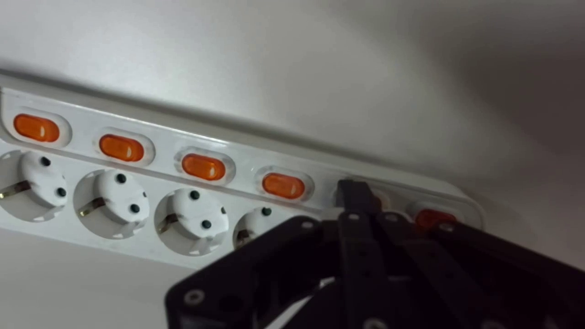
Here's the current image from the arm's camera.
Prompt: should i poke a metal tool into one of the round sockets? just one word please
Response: no

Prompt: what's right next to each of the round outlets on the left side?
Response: each one has an orange switch just above it.

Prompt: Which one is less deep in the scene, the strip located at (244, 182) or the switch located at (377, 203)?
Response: switch

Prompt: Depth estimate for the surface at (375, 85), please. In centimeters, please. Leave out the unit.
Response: 20

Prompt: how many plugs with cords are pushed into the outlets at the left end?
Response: none there

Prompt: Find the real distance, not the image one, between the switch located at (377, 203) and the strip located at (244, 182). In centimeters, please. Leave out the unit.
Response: 7

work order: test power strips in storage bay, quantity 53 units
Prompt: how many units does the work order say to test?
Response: it says to test 53 units.

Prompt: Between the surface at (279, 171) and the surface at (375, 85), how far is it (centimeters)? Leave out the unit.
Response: 8

